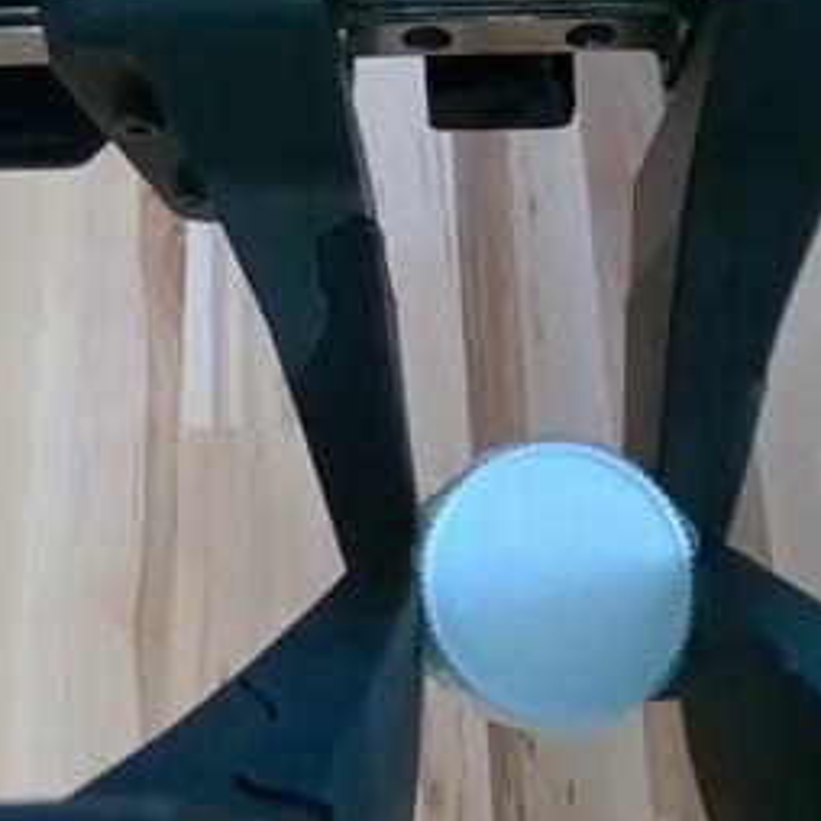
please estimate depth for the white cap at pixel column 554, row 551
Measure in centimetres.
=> 9.7 cm
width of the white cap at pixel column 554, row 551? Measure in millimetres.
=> 25 mm
